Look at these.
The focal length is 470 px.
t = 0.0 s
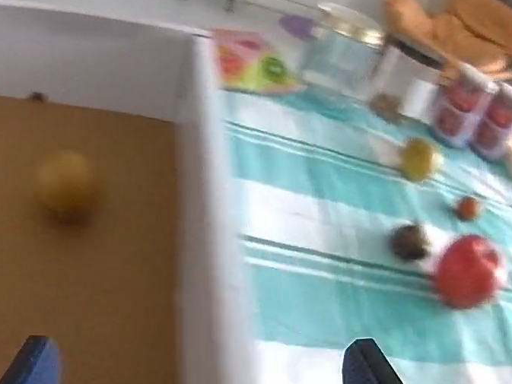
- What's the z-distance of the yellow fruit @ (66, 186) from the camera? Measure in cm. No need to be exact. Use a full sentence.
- Relative to the camera, the yellow fruit @ (66, 186) sits at a depth of 32 centimeters.
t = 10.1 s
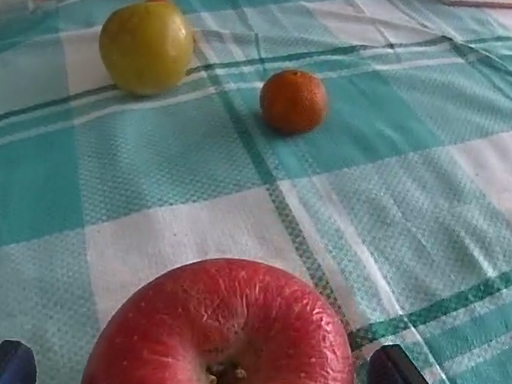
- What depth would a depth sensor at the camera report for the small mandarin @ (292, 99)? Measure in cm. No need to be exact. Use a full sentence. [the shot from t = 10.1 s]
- As far as I can tell, the small mandarin @ (292, 99) is 21 centimeters from the camera.
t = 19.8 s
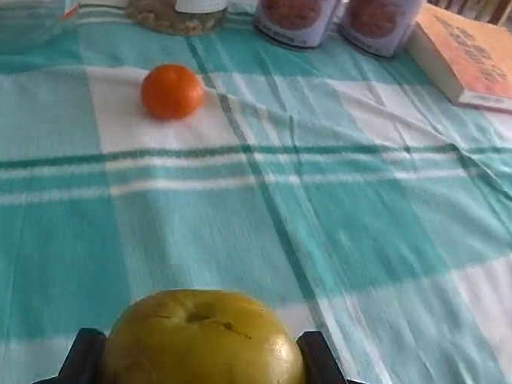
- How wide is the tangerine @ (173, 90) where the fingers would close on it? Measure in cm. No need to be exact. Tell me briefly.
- The tangerine @ (173, 90) has a width of 4 centimeters.
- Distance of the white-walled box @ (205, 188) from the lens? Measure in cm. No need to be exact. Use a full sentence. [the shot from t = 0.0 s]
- In camera coordinates, the white-walled box @ (205, 188) has a depth of 27 centimeters.
